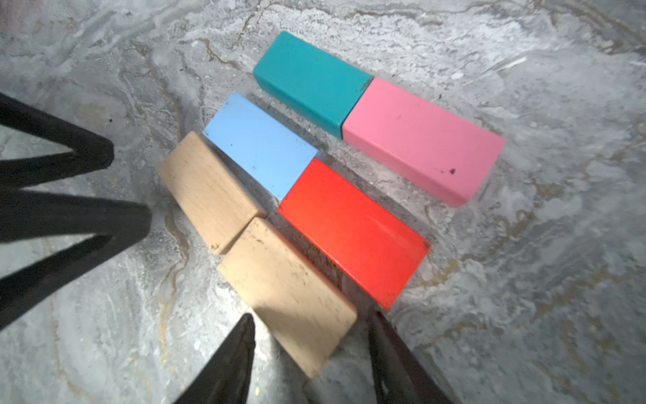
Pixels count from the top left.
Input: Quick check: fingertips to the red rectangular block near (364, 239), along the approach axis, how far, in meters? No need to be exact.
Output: 0.01 meters
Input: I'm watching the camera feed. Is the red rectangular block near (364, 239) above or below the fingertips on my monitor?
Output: above
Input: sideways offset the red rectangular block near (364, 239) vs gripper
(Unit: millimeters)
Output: 19 millimeters to the right
